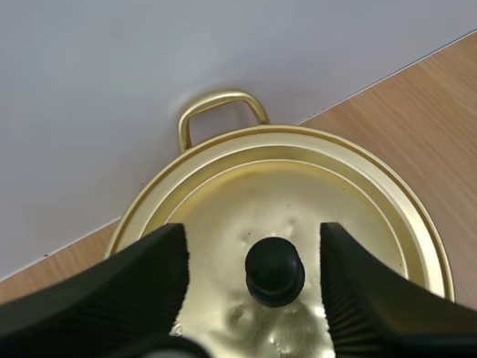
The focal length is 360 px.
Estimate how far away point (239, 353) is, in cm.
15.7
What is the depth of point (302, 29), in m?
0.207
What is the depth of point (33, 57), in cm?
13.2
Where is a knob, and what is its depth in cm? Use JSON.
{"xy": [274, 271], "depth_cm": 14.8}
